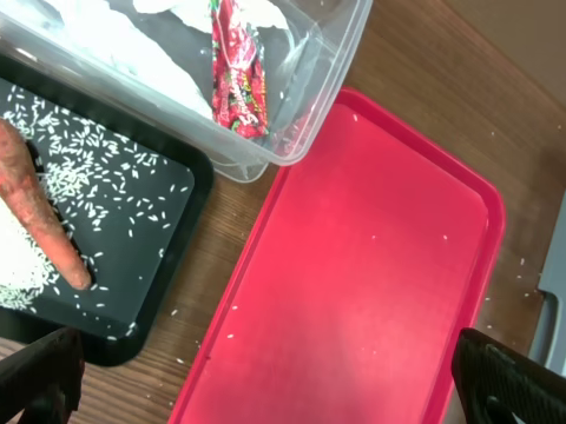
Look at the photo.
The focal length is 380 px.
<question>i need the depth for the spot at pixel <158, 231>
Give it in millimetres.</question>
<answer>It's 339 millimetres away.</answer>
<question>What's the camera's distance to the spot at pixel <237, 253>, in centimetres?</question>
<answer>Maybe 36.9 centimetres.</answer>
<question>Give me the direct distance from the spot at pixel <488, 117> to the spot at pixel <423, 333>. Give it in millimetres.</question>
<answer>My estimate is 290 millimetres.</answer>
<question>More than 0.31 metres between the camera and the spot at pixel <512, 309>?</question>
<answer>Yep</answer>
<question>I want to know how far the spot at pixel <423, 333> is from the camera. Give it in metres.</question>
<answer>I'd say 0.450 metres.</answer>
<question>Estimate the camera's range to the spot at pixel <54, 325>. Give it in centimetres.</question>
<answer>Approximately 30.4 centimetres.</answer>
